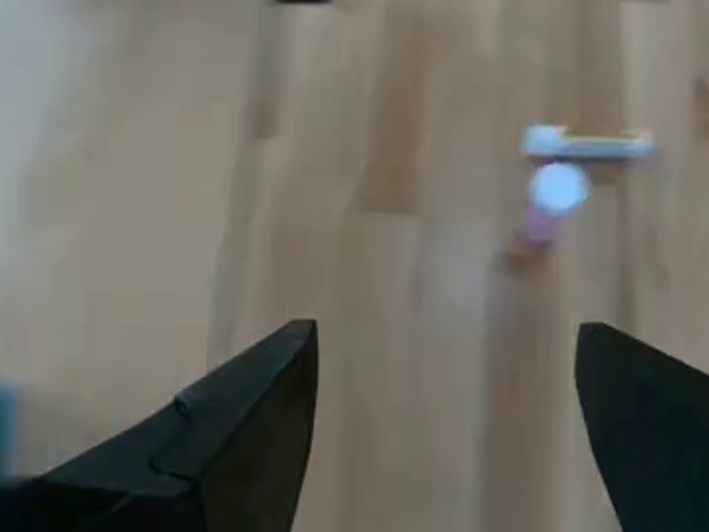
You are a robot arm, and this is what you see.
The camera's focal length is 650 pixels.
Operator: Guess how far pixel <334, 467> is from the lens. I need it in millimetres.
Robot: 348 millimeters.
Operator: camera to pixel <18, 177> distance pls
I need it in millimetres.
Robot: 243 millimeters.
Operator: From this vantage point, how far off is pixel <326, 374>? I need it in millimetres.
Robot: 363 millimeters.
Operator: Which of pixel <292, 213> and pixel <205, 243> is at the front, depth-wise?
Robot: Pixel <205, 243>.
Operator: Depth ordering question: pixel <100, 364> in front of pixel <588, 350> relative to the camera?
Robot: No.
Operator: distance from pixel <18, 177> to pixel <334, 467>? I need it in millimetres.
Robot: 208 millimeters.
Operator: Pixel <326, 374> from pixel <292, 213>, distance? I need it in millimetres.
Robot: 100 millimeters.
